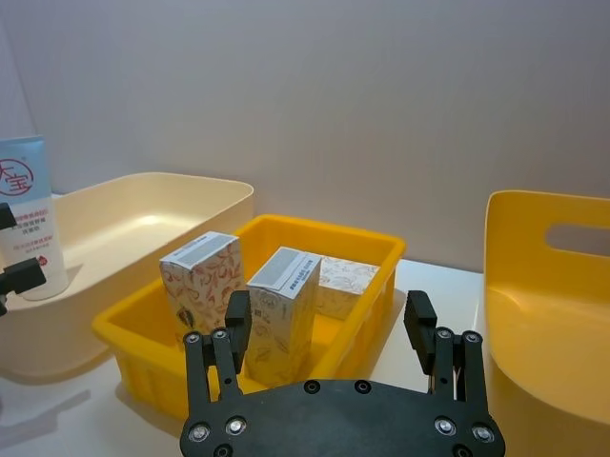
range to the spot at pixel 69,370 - 31.5 centimetres
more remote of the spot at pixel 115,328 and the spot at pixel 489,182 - The spot at pixel 489,182
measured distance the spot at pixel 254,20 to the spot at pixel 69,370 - 43.0 centimetres
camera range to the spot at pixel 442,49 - 39.0 centimetres
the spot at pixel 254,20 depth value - 46.2 centimetres
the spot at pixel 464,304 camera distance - 40.3 centimetres
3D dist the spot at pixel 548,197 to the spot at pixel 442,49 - 18.6 centimetres
